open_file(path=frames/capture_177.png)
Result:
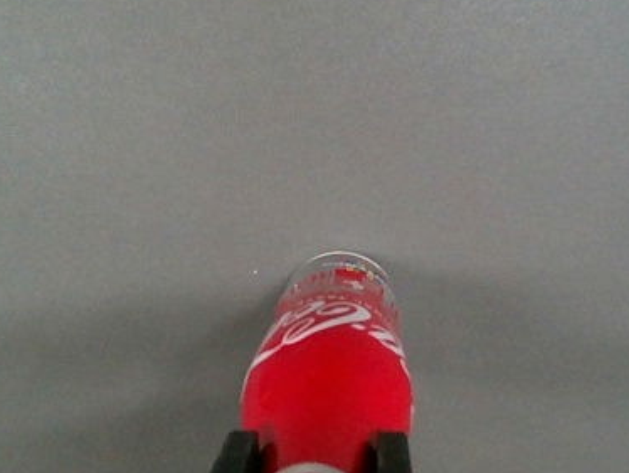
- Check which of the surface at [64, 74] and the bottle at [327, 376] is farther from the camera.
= surface at [64, 74]
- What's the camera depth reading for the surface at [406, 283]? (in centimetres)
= 28.8
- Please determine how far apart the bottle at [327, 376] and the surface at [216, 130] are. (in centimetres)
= 15.0
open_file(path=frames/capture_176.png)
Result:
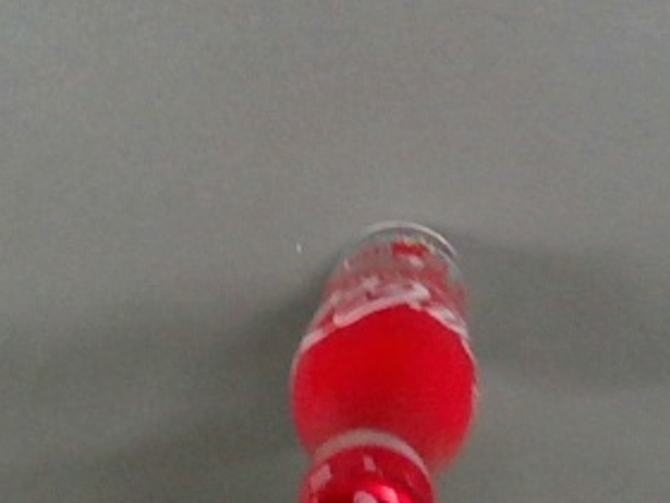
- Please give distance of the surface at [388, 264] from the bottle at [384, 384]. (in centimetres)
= 8.9
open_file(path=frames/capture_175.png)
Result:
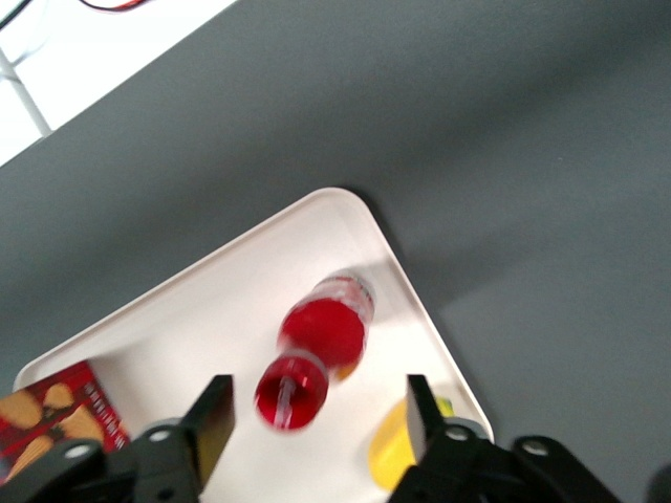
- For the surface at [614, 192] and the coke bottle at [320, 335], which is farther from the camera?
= surface at [614, 192]
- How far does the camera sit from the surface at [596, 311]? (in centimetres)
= 31.4
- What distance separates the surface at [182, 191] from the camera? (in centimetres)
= 33.5
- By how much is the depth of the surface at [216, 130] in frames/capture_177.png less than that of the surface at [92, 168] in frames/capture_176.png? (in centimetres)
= 6.6
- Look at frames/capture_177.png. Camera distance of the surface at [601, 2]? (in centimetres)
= 26.3
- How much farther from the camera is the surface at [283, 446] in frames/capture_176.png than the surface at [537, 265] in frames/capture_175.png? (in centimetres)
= 5.2
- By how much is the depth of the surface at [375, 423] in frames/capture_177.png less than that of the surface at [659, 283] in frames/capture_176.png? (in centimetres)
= 18.8
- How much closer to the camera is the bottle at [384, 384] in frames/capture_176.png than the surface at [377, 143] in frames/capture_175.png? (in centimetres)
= 10.7
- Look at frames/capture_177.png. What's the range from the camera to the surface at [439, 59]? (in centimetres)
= 27.0
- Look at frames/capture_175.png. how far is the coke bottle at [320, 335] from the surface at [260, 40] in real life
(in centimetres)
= 24.4
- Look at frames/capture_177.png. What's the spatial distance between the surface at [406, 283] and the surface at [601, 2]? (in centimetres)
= 14.4
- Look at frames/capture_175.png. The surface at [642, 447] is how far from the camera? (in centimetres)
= 32.1
